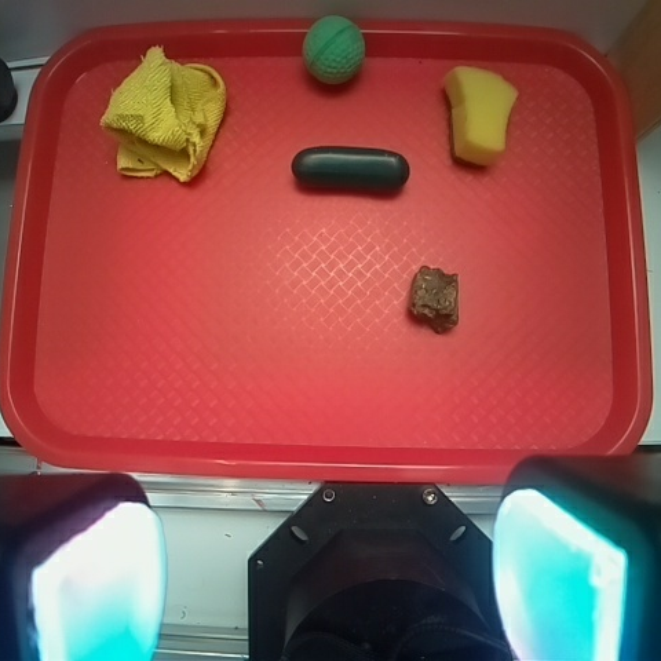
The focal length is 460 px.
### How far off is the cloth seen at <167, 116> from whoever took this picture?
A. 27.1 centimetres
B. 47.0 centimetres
A

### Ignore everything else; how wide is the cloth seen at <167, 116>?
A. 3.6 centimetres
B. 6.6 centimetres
B

